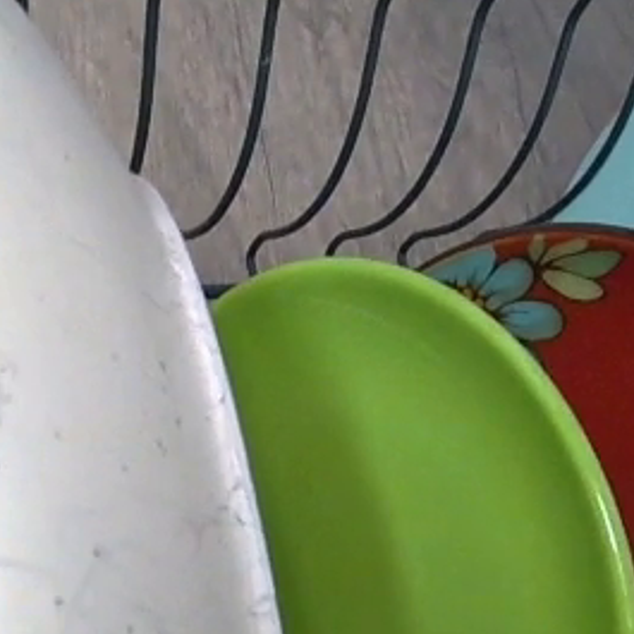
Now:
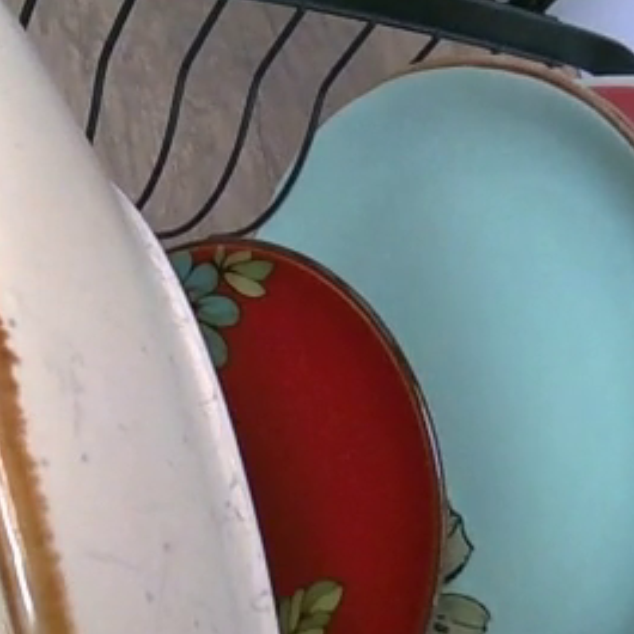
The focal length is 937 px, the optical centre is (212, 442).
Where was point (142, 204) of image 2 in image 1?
[391, 201]
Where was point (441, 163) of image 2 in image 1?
out of view
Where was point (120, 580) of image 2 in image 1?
moved
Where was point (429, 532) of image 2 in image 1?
out of view
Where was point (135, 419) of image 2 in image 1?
moved
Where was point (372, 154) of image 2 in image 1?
out of view
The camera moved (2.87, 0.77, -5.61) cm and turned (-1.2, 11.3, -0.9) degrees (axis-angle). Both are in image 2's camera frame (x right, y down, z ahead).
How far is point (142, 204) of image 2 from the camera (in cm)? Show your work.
Match in image 1: (391, 201)
Lens distortion: small
Corrected for the turn = (391, 201) rotated by (1.2, -11.3, 0.9) degrees = (208, 186)
Shift in x = 208 - 142 = 66 px
Pixels from centre = 208 - 212 = -4 px
Depth = (focal length * move right - pixels from centre * move ahead) / shift = (937 * 2.87 - (-4) * (-5.61)) / 66 = (2689.19 - 22.44) / 66 = 2666.75 / 66 = 40.4 cm
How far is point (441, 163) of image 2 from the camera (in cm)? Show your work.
Match in image 1: out of view, so can't triangulate
Depth ≈ 27.3 cm
